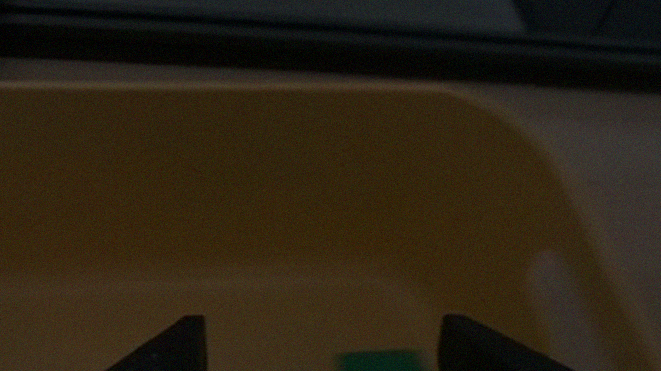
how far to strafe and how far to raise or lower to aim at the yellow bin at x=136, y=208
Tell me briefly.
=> 5.3 cm left and 0.3 cm up.
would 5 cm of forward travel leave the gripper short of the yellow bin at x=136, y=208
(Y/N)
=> Y
